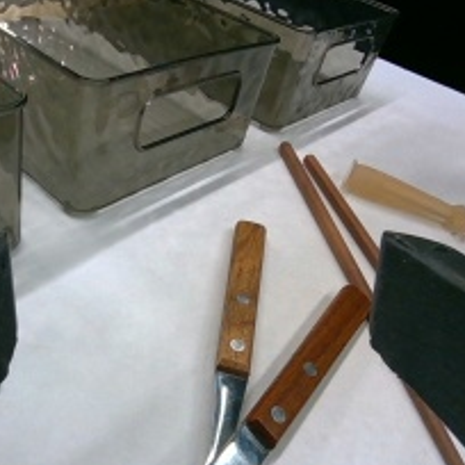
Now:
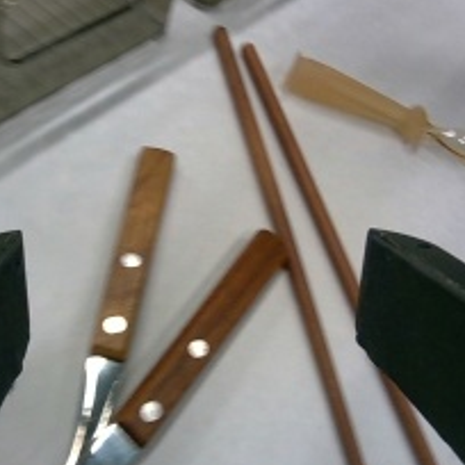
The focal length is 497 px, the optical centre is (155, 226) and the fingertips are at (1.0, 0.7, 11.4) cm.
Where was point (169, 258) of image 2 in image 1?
[270, 306]
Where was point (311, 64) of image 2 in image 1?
[367, 170]
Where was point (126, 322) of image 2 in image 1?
[246, 344]
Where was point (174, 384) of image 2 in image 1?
[294, 395]
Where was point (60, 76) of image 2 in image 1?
[167, 168]
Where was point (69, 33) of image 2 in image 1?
[183, 132]
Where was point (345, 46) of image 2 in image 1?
[388, 163]
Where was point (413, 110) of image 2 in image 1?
[458, 207]
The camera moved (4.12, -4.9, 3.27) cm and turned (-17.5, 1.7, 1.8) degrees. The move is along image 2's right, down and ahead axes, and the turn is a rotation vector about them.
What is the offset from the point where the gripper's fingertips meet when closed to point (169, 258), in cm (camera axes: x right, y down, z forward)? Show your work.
In image 1: (270, 306)
Lens distortion: small
Without the rotation = (270, 306) rotated by (17.5, -1.7, -1.8) degrees = (254, 150)
Disparity in y = 150 - 258 = -108 px
Pixels from centre = 150 - 226 = -76 px
Depth = (focal length * move down - pixels from centre * move ahead) / disparity = (497 * (-4.9) - (-76) * 3.27) / (-108) = (-2435.3 - (-248.52)) / (-108) = -2186.78 / (-108) = 20.2 cm
Right of the camera = (x - centre x) * depth / focal length = (169 - 155) * 20.2 / 497 = 0.6 cm
Down from the camera = (y - centre y) * depth / focal length = (258 - 226) * 20.2 / 497 = 1.3 cm
From the fingertips = (right, down, depth) - fingertips = (0.6, 1.3, 20.2) - (1.0, 0.7, 11.4) = (-0.4, 0.6, 8.8) cm
Between the fingers? no
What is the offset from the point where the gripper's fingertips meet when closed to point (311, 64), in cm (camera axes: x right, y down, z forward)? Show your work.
In image 1: (367, 170)
Lens distortion: small
Without the rotation = (367, 170) rotated by (17.5, -1.7, -1.8) degrees = (363, 0)
Disparity in y = 0 - 64 = -64 px
Pixels from centre = 0 - 226 = -226 px
Depth = (focal length * move down - pixels from centre * move ahead) / disparity = (497 * (-4.9) - (-226) * 3.27) / (-64) = (-2435.3 - (-739.02)) / (-64) = -1696.28 / (-64) = 26.5 cm
Right of the camera = (x - centre x) * depth / focal length = (311 - 155) * 26.5 / 497 = 8.3 cm
Down from the camera = (y - centre y) * depth / focal length = (64 - 226) * 26.5 / 497 = -8.6 cm
From the fingertips = (right, down, depth) - fingertips = (8.3, -8.6, 26.5) - (1.0, 0.7, 11.4) = (7.3, -9.3, 15.1) cm
Between the fingers? no
